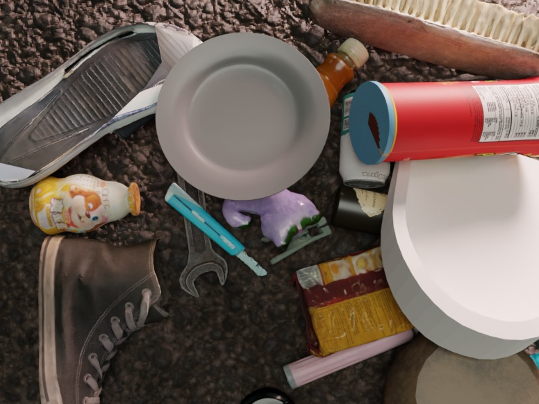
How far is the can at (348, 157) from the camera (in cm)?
69.4
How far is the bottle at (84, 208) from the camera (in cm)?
67.5
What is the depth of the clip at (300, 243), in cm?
69.6
